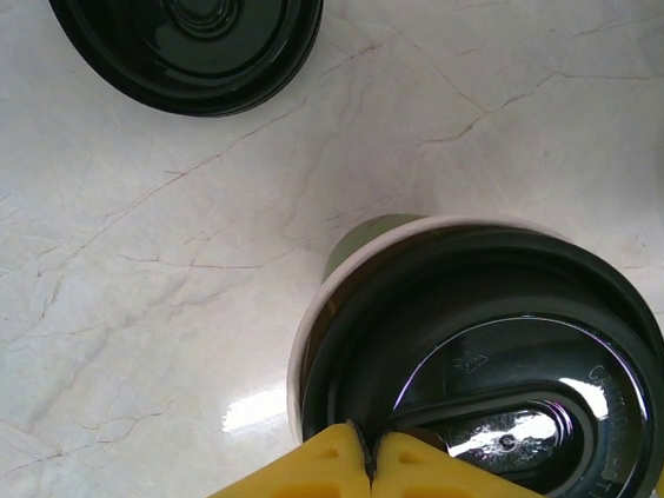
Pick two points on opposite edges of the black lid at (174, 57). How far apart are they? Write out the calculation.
Real span ≈ 7.5 cm
Endpoints: (84, 57), (306, 57)
Apparent span = 306 - 84 = 222 px
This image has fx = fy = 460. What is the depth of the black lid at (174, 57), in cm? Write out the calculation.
Depth = focal length * real span / apparent span = 460 * 7.5 / 222 = 15.5 cm
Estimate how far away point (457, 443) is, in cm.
10.0
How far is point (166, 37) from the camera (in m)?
0.169
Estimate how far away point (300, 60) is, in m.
0.167
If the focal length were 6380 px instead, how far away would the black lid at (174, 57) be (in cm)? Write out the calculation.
Depth = focal length * real span / apparent span = 6380 * 7.5 / 222 = 215.5 cm
